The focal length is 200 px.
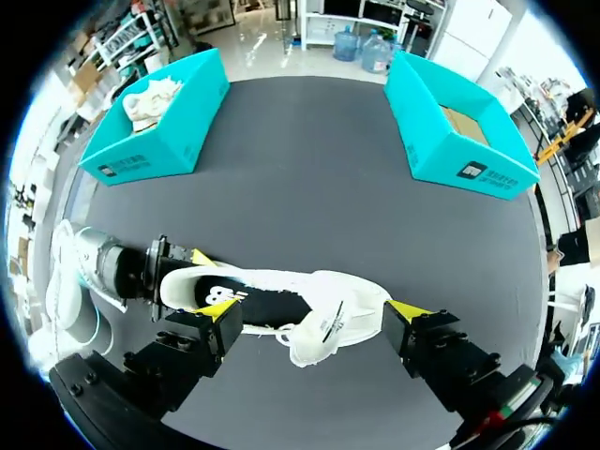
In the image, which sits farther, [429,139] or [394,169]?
[394,169]

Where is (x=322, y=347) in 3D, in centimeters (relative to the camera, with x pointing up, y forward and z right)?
(-13.7, 20.3, 1.2)

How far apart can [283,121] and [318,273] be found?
309mm

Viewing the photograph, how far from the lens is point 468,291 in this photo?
0.280 m

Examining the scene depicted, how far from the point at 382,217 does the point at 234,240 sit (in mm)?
242

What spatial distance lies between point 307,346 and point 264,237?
0.172m

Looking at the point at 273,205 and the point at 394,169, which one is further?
the point at 394,169

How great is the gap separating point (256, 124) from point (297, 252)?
283 mm

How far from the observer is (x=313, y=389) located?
9.33 inches

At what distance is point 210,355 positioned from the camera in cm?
6.3

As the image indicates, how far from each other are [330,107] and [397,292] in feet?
1.312

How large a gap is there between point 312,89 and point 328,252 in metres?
0.398

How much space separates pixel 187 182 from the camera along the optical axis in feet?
1.060

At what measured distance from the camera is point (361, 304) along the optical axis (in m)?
0.220

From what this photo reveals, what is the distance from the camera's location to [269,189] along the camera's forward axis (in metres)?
0.321

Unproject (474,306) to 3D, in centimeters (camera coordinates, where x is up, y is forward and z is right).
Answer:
(-15.0, 27.2, 32.2)

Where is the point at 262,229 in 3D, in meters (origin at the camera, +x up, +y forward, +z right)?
(0.003, 0.303, -0.079)

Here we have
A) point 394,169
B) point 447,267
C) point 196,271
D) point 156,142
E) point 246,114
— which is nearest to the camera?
point 196,271

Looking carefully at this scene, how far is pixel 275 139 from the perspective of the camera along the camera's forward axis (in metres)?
0.350

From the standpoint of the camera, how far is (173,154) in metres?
0.262

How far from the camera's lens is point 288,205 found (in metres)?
0.314

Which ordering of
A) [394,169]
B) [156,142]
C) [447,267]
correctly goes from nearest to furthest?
[156,142] < [447,267] < [394,169]

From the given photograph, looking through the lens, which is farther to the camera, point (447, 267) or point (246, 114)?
point (246, 114)
